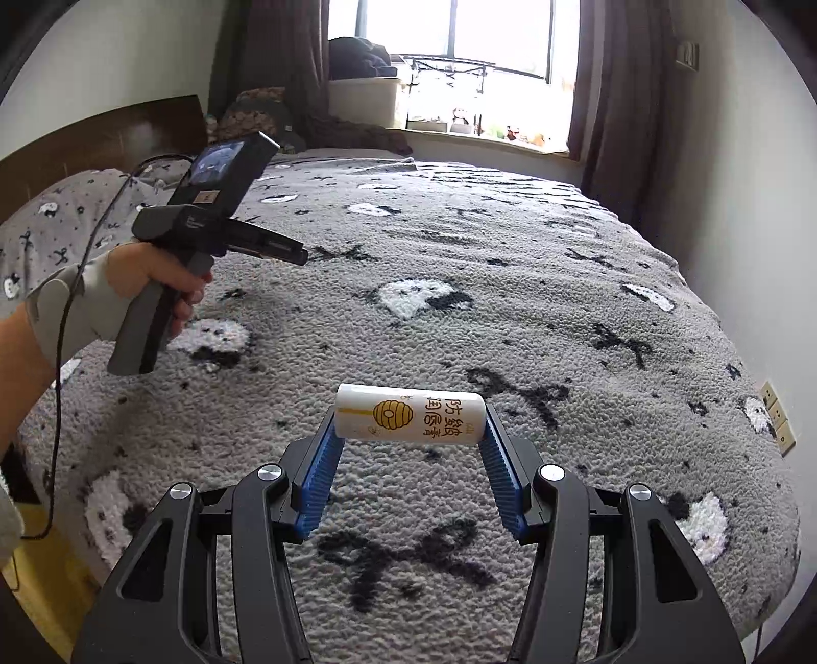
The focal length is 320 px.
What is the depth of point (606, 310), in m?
0.316
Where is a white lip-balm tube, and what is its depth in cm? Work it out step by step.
Location: (367, 411)
Opposite edges: (335, 410), (485, 421)
Size in pixels = √((485 − 335)² + (421 − 410)²) = 150 px
True size ≈ 5.2 cm
Depth = focal length × true size ÷ size in pixels = 320 × 5.2 ÷ 150 = 11.1 cm
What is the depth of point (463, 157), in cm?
141.2
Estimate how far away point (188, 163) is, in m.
0.959
